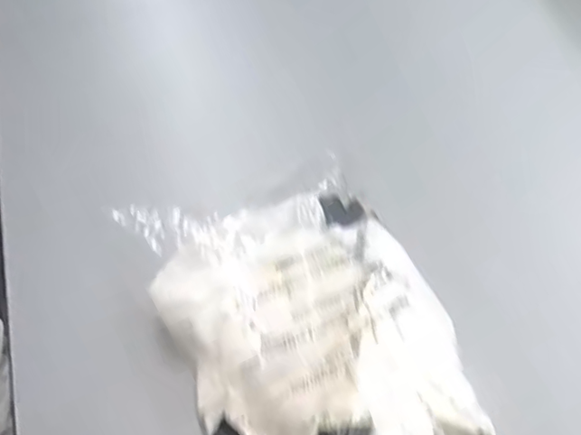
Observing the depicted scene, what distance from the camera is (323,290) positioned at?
0.478 meters

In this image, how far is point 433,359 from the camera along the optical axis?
48.9cm

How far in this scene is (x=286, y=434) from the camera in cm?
46.4

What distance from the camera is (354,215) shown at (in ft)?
1.946

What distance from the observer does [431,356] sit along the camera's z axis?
49.2cm

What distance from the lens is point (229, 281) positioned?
18.66 inches

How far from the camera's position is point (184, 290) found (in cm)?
53.2

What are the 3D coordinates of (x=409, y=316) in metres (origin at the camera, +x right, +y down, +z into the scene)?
(0.105, 0.089, 0.518)

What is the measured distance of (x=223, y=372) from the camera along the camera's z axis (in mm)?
497

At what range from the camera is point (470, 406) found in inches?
18.16
